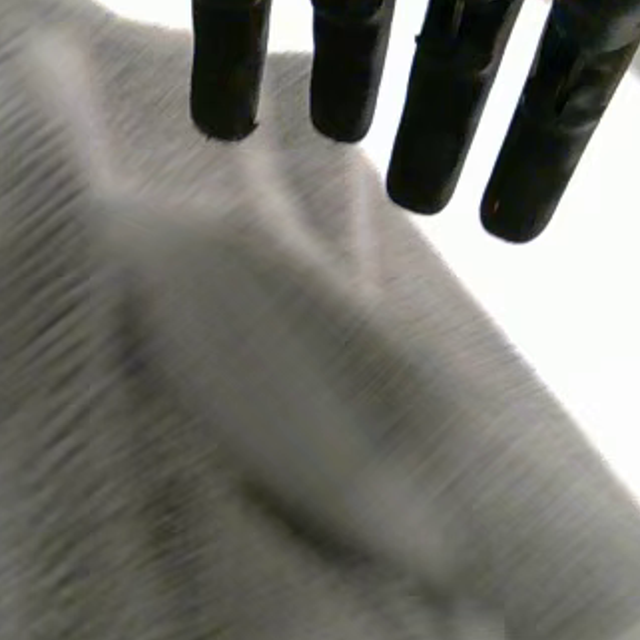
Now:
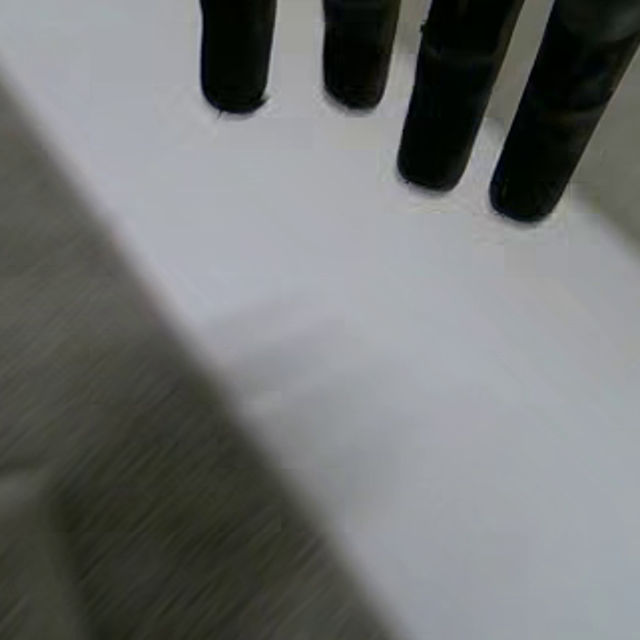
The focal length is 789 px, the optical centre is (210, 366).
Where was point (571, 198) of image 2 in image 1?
out of view
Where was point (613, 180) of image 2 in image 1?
out of view
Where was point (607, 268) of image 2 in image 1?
out of view
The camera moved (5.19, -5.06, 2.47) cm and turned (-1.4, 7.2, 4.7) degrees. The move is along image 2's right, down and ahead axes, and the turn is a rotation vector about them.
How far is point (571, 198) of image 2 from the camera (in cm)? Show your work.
Same point in image 1: out of view, so can't triangulate
Estimated depth ~ 57.8 cm
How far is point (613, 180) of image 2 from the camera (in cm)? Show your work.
Same point in image 1: out of view, so can't triangulate
Estimated depth ~ 56.7 cm
